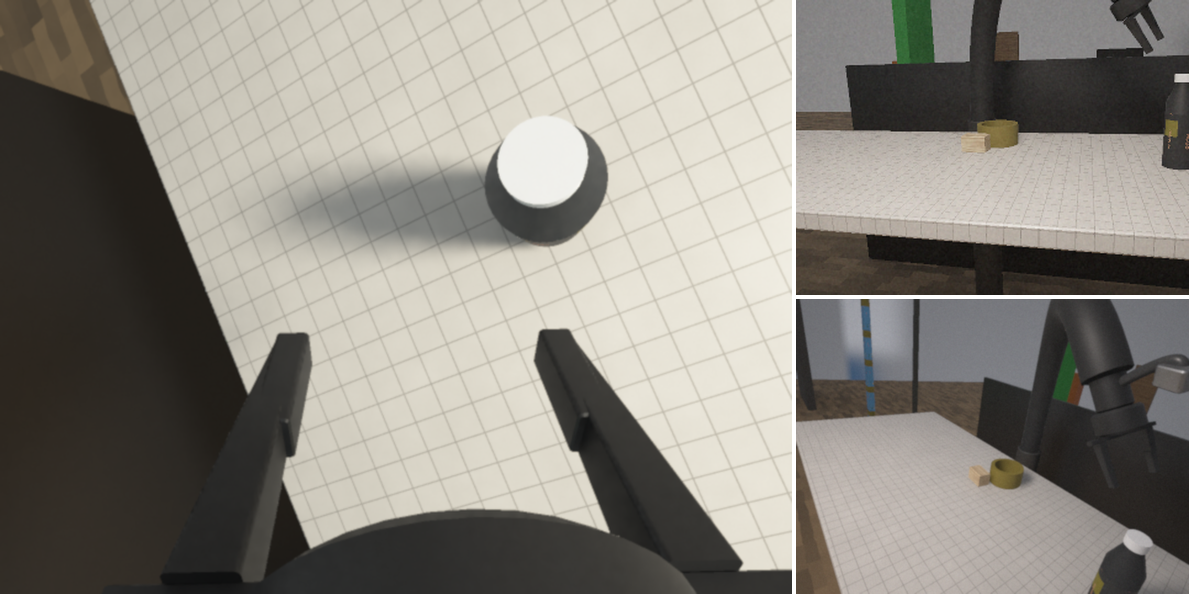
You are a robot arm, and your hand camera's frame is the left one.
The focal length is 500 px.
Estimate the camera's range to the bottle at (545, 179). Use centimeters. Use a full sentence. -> From where the picture was taken, the bottle at (545, 179) is about 17.3 cm away.
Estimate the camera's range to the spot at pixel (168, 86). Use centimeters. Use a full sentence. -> From where the picture was taken, the spot at pixel (168, 86) is about 41.2 cm away.
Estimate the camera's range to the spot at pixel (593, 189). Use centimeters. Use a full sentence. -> From where the picture was taken, the spot at pixel (593, 189) is about 20.1 cm away.
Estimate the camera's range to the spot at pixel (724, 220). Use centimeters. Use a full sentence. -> From where the picture was taken, the spot at pixel (724, 220) is about 29.9 cm away.
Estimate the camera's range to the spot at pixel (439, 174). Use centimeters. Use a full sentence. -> From where the picture was taken, the spot at pixel (439, 174) is about 35.0 cm away.
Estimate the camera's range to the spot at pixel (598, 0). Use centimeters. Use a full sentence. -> From where the picture was taken, the spot at pixel (598, 0) is about 31.1 cm away.
